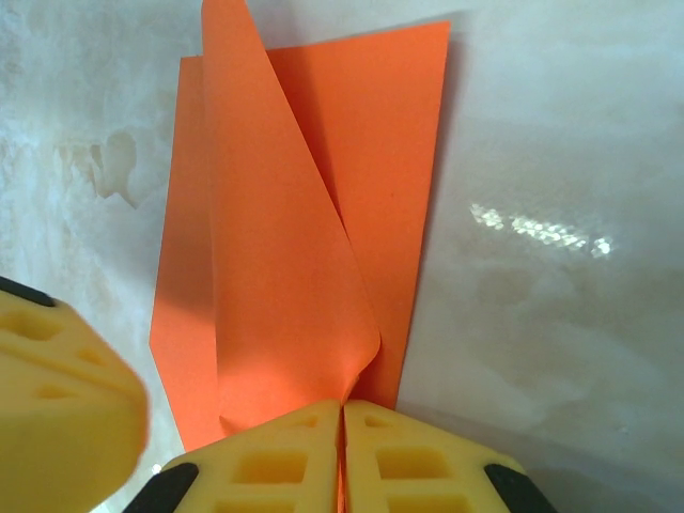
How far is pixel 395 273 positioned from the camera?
0.083 m

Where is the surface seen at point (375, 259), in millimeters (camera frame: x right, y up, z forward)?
(7, 0, 85)

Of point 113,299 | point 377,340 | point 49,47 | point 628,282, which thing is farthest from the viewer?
point 49,47

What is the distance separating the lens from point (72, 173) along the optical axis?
18.4 centimetres

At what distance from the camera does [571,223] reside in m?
0.065

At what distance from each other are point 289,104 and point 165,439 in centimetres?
12.0

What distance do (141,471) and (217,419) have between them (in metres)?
0.064

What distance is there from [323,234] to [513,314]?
4.1 centimetres

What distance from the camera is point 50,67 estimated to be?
193mm

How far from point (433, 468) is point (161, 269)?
0.106 metres

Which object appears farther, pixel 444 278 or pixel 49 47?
pixel 49 47

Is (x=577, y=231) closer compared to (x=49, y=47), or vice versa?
(x=577, y=231)

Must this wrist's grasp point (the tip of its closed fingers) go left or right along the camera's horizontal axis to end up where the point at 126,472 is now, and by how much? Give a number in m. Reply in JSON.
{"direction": "left", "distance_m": 0.039}

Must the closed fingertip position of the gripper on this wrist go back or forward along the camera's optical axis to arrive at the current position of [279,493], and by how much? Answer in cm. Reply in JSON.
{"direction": "back", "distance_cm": 3.6}

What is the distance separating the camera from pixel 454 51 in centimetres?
7.5

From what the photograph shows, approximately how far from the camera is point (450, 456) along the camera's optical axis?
66 millimetres

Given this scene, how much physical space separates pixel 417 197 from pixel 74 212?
169mm

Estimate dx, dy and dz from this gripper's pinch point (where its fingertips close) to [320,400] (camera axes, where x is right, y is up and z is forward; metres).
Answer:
(-0.006, 0.004, 0.000)

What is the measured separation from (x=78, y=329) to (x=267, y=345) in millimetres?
40

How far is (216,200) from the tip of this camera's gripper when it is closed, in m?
0.060

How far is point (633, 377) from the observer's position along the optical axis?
6.0 cm

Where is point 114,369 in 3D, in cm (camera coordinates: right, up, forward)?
(-4.4, -2.1, 8.0)

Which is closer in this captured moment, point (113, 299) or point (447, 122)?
point (447, 122)

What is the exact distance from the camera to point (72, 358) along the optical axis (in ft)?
0.255

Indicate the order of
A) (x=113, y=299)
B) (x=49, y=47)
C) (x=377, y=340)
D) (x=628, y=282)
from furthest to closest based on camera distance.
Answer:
1. (x=49, y=47)
2. (x=113, y=299)
3. (x=377, y=340)
4. (x=628, y=282)

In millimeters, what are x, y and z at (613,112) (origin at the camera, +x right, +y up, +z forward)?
(39, 22, 60)

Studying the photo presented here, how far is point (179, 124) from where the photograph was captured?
0.424 ft
